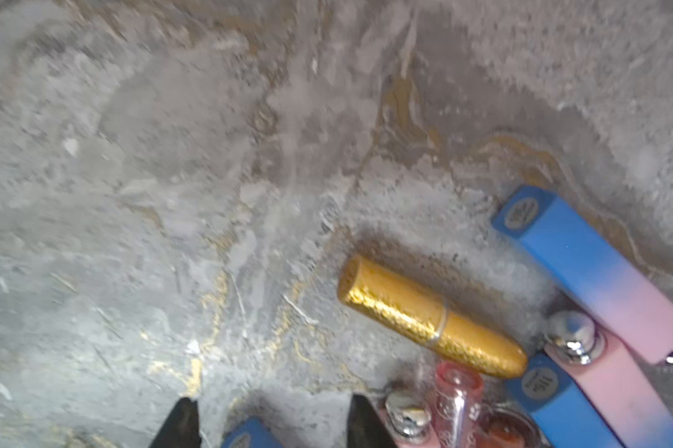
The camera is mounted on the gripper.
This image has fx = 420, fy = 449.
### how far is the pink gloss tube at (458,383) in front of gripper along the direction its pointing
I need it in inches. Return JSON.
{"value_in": 1.8}

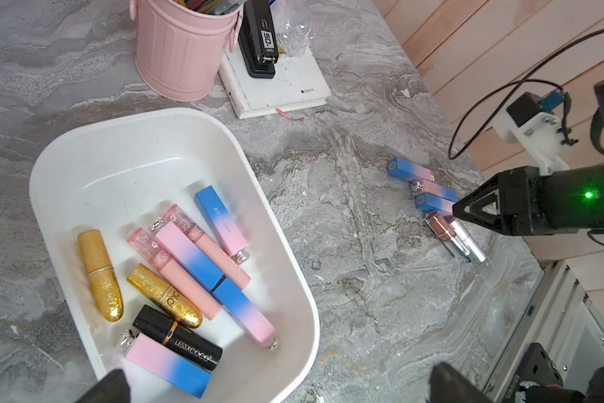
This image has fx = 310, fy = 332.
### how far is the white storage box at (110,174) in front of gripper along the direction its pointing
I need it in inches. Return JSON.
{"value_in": 8.3}

